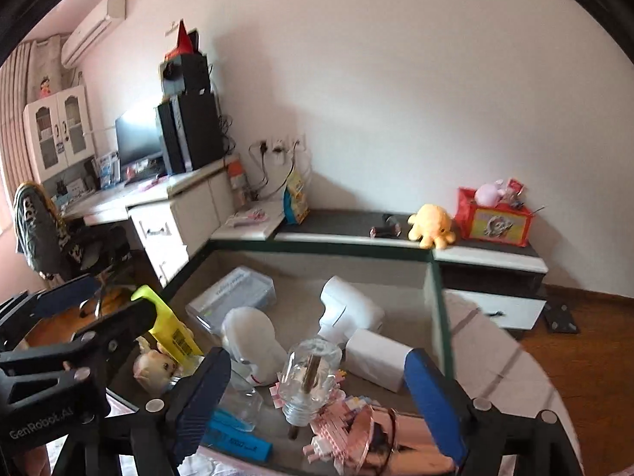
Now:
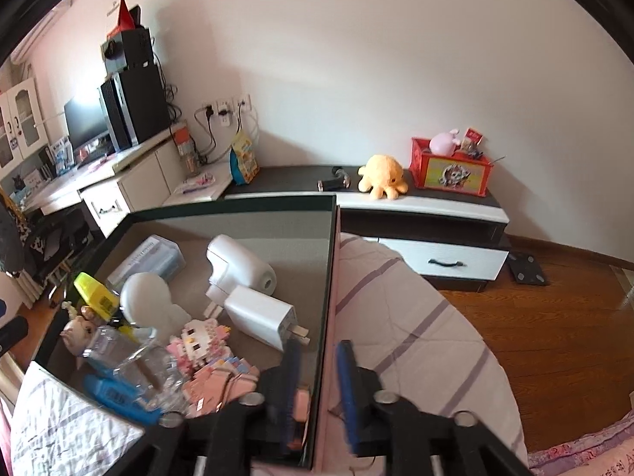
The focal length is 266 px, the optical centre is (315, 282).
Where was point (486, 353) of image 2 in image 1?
[552, 390]
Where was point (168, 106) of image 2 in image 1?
[222, 136]
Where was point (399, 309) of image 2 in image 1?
[486, 354]
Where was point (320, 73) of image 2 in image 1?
[373, 119]
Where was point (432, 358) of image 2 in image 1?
[515, 395]
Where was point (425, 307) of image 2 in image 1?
[505, 352]
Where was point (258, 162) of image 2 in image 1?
[309, 203]
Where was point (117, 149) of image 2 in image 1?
[169, 172]
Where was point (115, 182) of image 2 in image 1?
[168, 205]
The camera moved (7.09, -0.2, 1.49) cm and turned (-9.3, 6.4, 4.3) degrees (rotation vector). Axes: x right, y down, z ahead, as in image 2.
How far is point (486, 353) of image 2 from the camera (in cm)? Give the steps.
Same point in image 1: (552, 390)
Lens distortion: too large to triangulate
Depth by eye ≈ 18.5 cm
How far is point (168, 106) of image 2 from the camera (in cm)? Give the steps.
Same point in image 1: (222, 136)
Lens distortion: too large to triangulate
Depth by eye ≈ 96.4 cm
